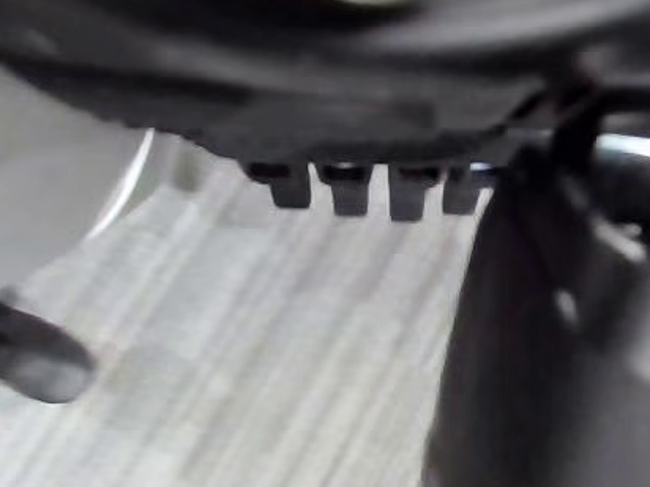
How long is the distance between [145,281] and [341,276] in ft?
0.819

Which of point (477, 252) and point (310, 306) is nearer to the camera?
point (477, 252)

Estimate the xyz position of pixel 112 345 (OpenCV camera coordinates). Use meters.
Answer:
(-0.259, 0.126, 0.631)

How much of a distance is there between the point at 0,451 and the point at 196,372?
23.1 centimetres

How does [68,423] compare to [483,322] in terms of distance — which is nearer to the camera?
[483,322]

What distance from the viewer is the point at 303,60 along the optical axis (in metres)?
0.053

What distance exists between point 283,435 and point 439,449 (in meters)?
0.598

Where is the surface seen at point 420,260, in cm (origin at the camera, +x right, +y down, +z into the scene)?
(13.5, 2.5, 65.2)

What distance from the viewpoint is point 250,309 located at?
644 mm

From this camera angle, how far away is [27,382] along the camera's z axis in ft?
1.888

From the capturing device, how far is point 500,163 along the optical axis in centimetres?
7.1

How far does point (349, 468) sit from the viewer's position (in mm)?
631

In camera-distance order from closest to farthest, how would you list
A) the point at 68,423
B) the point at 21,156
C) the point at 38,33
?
the point at 38,33 → the point at 21,156 → the point at 68,423

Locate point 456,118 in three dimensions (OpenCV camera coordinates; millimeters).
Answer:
(17, -16, 59)

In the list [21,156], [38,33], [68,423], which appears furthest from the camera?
[68,423]

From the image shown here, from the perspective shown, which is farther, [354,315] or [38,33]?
[354,315]

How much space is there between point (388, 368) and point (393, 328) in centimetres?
5.3

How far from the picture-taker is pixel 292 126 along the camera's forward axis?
67 mm

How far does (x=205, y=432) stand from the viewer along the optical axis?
0.629m

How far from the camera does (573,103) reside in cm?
5.3

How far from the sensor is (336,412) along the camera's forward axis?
2.087 ft

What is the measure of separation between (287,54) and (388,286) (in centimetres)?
61.0
